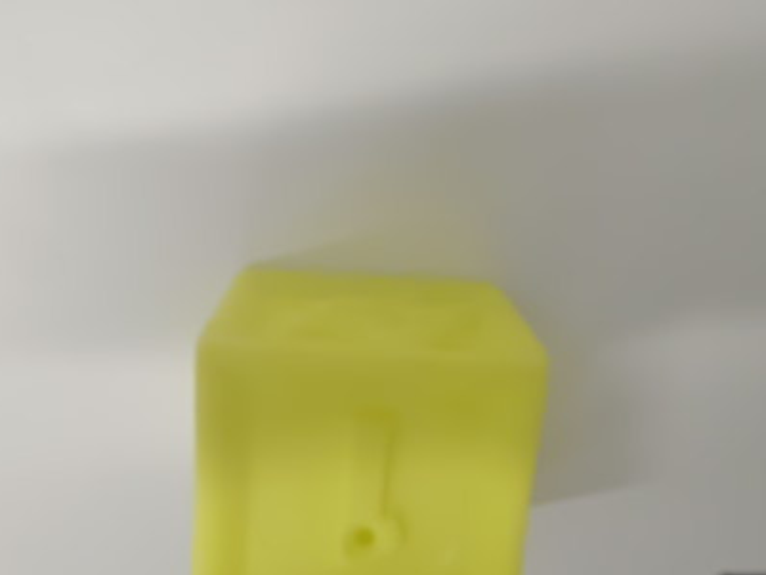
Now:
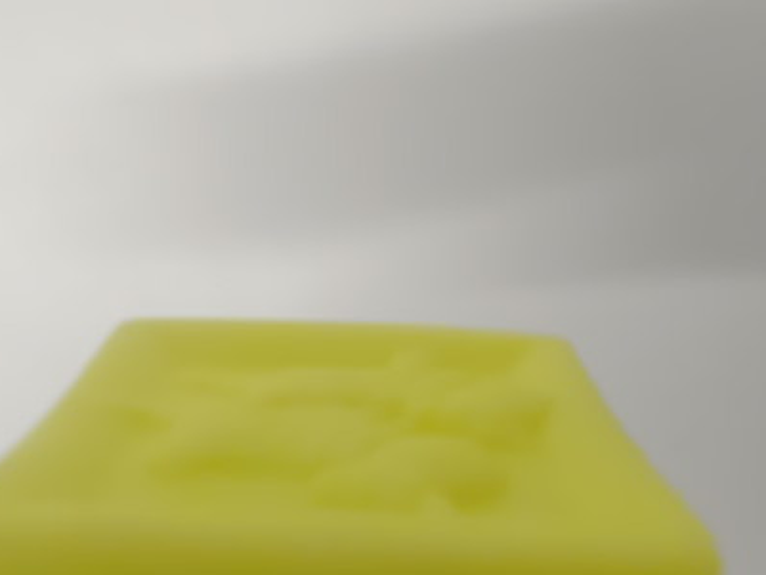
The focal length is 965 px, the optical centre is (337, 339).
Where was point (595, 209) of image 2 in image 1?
[691, 326]
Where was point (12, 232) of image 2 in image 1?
out of view
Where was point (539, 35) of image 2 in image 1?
[629, 101]
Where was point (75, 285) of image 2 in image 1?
[8, 406]
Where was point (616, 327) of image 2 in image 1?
[710, 475]
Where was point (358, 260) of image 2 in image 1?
hidden
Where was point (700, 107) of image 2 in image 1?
out of view
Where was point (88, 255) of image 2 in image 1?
[26, 368]
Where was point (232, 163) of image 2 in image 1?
[217, 256]
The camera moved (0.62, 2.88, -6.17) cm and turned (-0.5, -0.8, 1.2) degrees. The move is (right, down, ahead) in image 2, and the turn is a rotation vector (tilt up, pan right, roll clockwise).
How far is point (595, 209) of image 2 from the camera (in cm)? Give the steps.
Same point in image 1: (691, 326)
Lens distortion: small
Corrected for the turn = (691, 326) rotated by (0.5, 0.8, -1.2) degrees = (706, 310)
Parallax in x = 706 − 595 = 111 px
Pixels from centre = 706 − 337 = 369 px
Depth = (focal length × move right − pixels from centre × move ahead) / parallax = (965 × 0.62 − 369 × (-6.17)) / 111 = (598.3 − (-2276.73)) / 111 = 2875.03 / 111 = 25.9 cm
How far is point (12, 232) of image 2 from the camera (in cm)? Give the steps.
Same point in image 1: out of view, so can't triangulate
Depth by eye ≈ 26.4 cm
